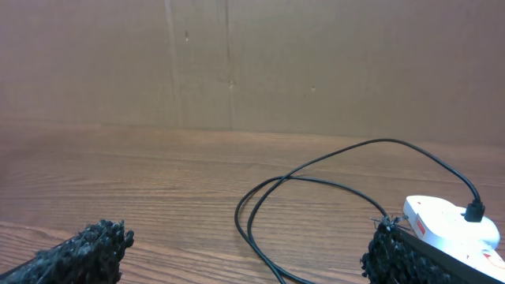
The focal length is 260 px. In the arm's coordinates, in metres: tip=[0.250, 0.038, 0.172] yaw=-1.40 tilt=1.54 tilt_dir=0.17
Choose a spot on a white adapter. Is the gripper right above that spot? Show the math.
White adapter: pixel (465, 239)
Where the gripper would land: below the picture
Error right in the picture ~ 0.214 m
Error up in the picture ~ 0.118 m
Picture right, in the arm's axes = (cos(yaw), sin(yaw)) = (cos(-1.40), sin(-1.40)) = (0.170, -0.985)
Picture up, in the arm's axes = (-sin(yaw), cos(yaw)) = (0.985, 0.170)
Move = error right * picture right + error up * picture up = 0.214 * (0.170, -0.985) + 0.118 * (0.985, 0.170) = (0.153, -0.191) m
Target = tip + move = (0.250, 0.038) + (0.153, -0.191) = (0.403, -0.153) m
Length of the move = sqrt(0.153**2 + (-0.191)**2) = 0.245 m
Lined up (within 0.02 m)? 0.245 >= 0.02, so no
